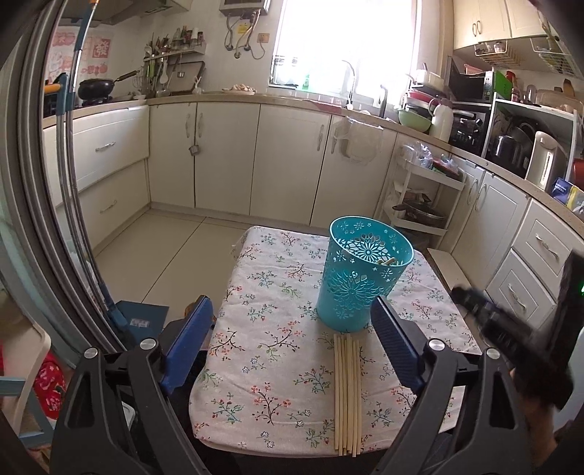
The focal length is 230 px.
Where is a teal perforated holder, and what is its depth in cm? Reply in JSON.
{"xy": [359, 280], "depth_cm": 27.7}
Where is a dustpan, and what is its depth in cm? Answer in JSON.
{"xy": [141, 318], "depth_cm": 69.6}
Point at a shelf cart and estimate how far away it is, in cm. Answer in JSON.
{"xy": [420, 193], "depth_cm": 108.0}
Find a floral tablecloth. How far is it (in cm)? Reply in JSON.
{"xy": [278, 292], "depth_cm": 40.5}
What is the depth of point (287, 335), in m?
0.33
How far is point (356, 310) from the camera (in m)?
0.31
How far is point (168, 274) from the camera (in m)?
0.94
